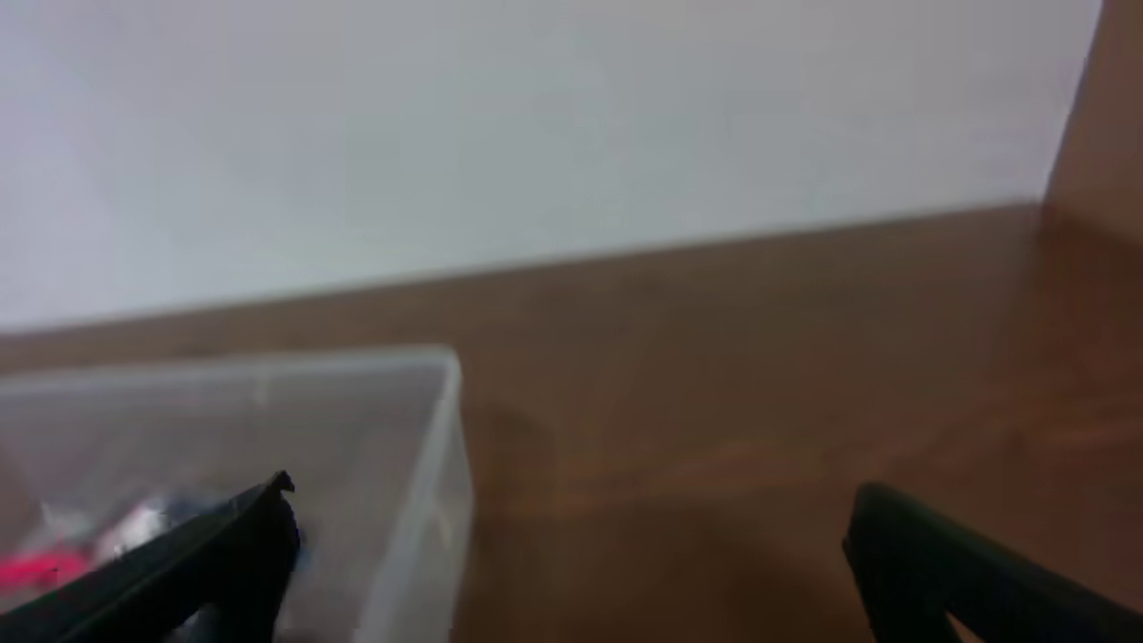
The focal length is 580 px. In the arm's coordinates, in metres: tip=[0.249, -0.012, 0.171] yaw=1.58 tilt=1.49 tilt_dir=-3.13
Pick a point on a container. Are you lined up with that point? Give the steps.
Container: pixel (116, 434)
Where the gripper would land if lowered straight down: below the image
Error right in the image ≈ -0.281 m
Error up in the image ≈ 0.194 m
Image right, in the arm's axes = (cos(yaw), sin(yaw)) = (cos(1.58), sin(1.58)) = (-0.009, 1.000)
Image up, in the arm's axes = (-sin(yaw), cos(yaw)) = (-1.000, -0.009)
Move = error right × image right + error up × image up = -0.281 × (-0.009, 1.000) + 0.194 × (-1.000, -0.009) = (-0.191, -0.283) m
Goal = tip + move = (0.249, -0.012) + (-0.191, -0.283) = (0.058, -0.295) m
Length of the move = √((-0.191)² + (-0.283)²) = 0.341 m
Lined up (within 0.02 m)? 0.341 ≥ 0.02, so no
